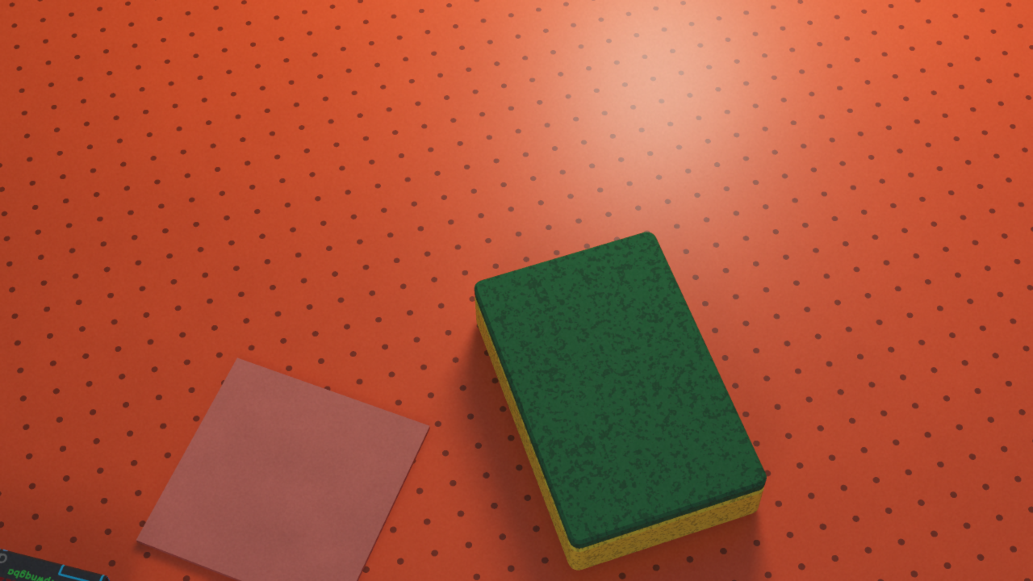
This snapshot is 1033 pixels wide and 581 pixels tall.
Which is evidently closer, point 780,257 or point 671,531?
point 671,531

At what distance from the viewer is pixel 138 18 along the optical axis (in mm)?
698

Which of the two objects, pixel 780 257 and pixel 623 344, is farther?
pixel 780 257

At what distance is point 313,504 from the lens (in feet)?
1.885

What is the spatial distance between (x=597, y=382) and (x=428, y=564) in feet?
0.287

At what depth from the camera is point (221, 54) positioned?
2.253 ft

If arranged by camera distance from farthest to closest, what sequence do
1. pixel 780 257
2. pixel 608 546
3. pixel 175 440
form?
pixel 780 257
pixel 175 440
pixel 608 546

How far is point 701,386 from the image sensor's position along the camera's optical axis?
1.870 ft

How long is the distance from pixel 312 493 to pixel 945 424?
23.2cm

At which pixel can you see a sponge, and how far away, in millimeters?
(616, 400), 567 millimeters

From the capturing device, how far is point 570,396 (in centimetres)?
56.8

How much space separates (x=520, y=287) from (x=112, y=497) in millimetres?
166

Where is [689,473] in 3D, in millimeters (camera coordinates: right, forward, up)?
(59, 552, -63)

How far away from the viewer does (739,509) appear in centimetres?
56.3

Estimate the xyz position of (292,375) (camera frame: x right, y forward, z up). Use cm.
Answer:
(-8.4, 60.5, -3.2)

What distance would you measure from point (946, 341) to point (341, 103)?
0.262 metres

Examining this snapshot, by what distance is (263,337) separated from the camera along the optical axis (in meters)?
0.613

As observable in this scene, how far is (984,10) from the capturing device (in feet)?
2.275
